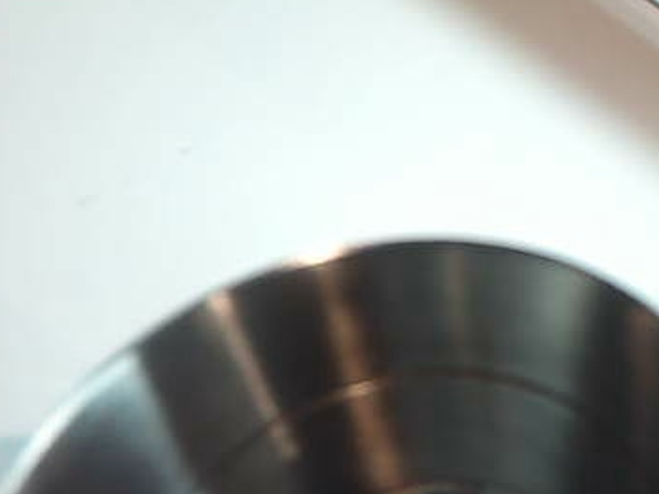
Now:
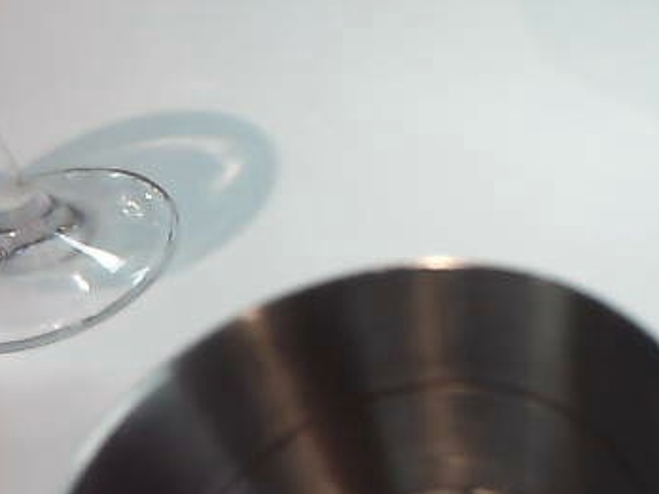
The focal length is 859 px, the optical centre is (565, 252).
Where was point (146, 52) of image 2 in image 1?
[20, 318]
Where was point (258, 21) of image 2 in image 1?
[151, 288]
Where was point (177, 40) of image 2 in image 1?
[56, 304]
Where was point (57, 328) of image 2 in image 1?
out of view
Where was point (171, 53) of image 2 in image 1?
[47, 328]
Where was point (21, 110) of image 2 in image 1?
out of view
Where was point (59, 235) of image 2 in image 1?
out of view
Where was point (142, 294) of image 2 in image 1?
out of view
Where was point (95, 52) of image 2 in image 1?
out of view
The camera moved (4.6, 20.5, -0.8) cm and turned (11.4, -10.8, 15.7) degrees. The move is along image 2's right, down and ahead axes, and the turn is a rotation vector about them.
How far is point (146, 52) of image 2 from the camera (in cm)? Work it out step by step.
Same point in image 1: (20, 318)
Lens distortion: small
Corrected for the turn = (20, 318) rotated by (-11.4, 10.8, -15.7) degrees = (261, 599)
Shift in y = 599 - 52 = 547 px
Pixels from centre = 599 - 252 = 347 px
Depth = (focal length * move down - pixels from centre * move ahead) / shift = (859 * 20.5 - 347 * (-0.8)) / 547 = (17609.5 - (-277.6)) / 547 = 17887.1 / 547 = 32.7 cm
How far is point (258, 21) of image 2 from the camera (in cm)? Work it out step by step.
Same point in image 1: (151, 288)
Lens distortion: small
Corrected for the turn = (151, 288) rotated by (-11.4, 10.8, -15.7) degrees = (369, 541)
Shift in y = 541 - 21 = 520 px
Pixels from centre = 541 - 252 = 289 px
Depth = (focal length * move down - pixels from centre * move ahead) / shift = (859 * 20.5 - 289 * (-0.8)) / 520 = (17609.5 - (-231.2)) / 520 = 17840.7 / 520 = 34.3 cm
